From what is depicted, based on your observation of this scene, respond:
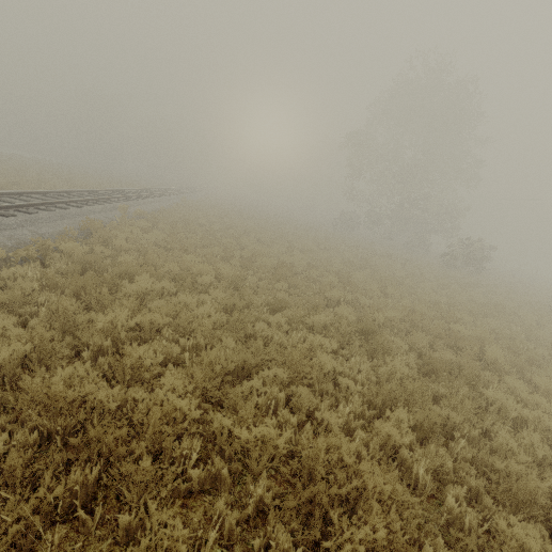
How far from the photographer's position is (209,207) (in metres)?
30.9

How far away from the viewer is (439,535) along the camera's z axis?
3.79m

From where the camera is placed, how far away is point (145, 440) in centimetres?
392

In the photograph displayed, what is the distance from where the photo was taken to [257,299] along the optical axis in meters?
8.55

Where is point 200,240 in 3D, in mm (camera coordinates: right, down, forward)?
(-3217, -1518, 14647)

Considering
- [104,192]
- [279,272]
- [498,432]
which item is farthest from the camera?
[104,192]

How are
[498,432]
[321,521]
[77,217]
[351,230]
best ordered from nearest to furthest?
[321,521] < [498,432] < [77,217] < [351,230]

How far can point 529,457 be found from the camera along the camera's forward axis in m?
4.85

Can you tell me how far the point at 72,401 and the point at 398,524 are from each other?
3.90 m

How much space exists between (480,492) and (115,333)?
5.76 m

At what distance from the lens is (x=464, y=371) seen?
7364 millimetres

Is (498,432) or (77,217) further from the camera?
(77,217)

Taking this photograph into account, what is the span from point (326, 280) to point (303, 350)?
6.45 m

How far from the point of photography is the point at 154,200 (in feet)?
79.8

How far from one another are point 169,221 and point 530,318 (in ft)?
56.5

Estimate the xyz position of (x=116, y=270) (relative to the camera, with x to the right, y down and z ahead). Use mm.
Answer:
(-3773, -136, 8244)

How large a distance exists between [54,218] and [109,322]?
27.4 ft

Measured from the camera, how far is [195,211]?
25.3 m

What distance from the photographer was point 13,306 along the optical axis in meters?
6.16

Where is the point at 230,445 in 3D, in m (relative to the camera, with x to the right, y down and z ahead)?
(-0.58, 2.16, 4.41)

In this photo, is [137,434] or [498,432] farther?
[498,432]

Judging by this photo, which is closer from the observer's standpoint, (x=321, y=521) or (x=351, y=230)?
(x=321, y=521)
